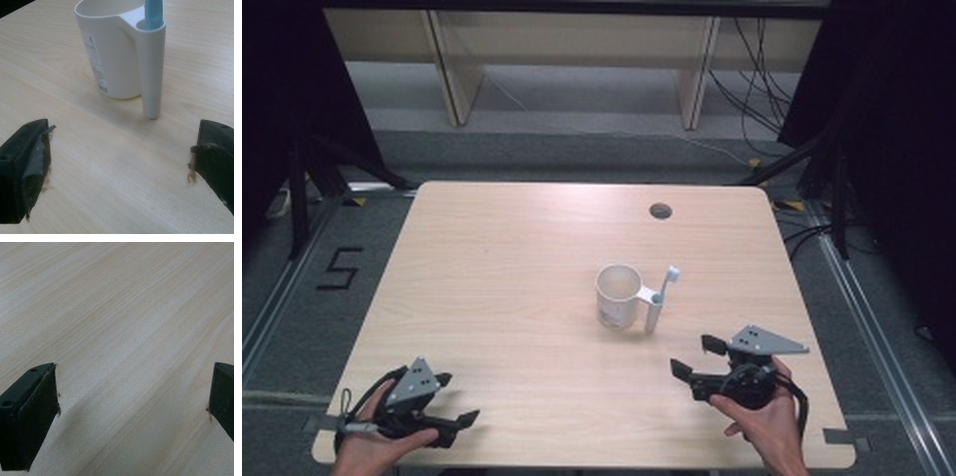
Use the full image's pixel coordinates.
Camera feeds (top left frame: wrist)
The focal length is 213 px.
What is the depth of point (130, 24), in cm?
15.4
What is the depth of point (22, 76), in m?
0.32
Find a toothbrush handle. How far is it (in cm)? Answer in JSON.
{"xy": [154, 12], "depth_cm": 13.7}
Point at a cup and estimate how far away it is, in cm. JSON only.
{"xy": [111, 48], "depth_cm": 19.3}
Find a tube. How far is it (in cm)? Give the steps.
Position in the image: (152, 68)
Opposite edges: (140, 69), (162, 70)
Size in the image = sqrt((162 - 140)**2 + (70 - 69)**2) = 22 px
Actual size ~ 1.8 cm
Distance from the camera = focal length * actual size / size in the image = 213 * 1.8 / 22 = 17.4 cm
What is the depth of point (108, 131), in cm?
21.9
